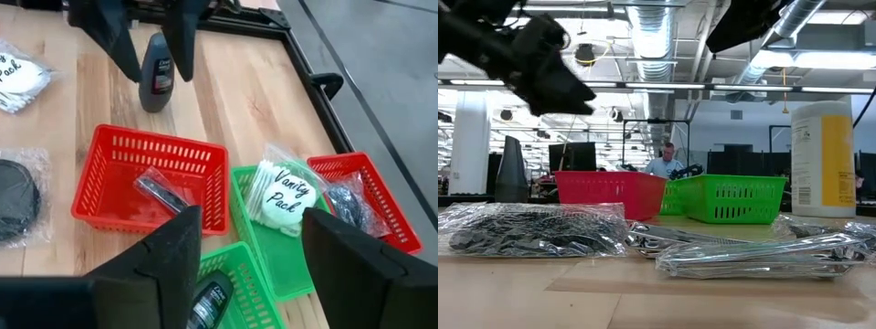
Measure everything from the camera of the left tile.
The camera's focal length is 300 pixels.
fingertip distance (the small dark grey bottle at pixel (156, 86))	0.320 m.
